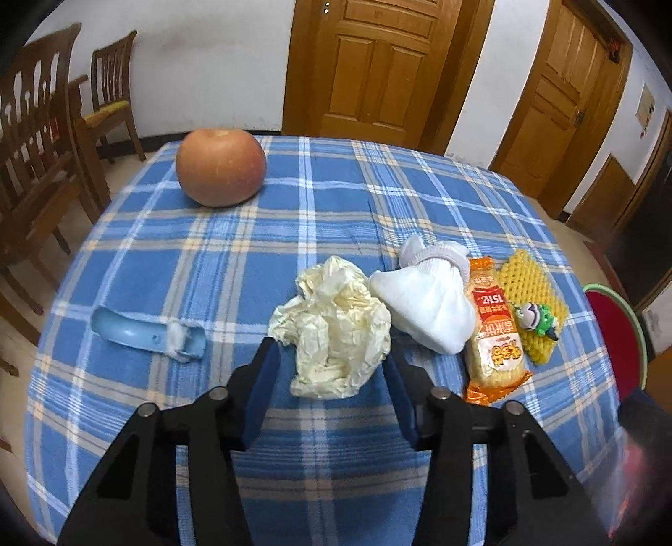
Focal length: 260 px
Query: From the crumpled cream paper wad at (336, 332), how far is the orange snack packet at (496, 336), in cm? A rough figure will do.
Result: ~10 centimetres
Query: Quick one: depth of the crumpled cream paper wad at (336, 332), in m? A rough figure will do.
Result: That's 0.10 metres.
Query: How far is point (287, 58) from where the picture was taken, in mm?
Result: Looks like 934 millimetres.
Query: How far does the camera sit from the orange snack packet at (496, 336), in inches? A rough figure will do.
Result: Maybe 5 inches.
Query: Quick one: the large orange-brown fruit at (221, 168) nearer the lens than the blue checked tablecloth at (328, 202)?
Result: Yep.
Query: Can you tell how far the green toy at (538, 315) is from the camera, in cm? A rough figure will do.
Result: Looks like 14 centimetres.
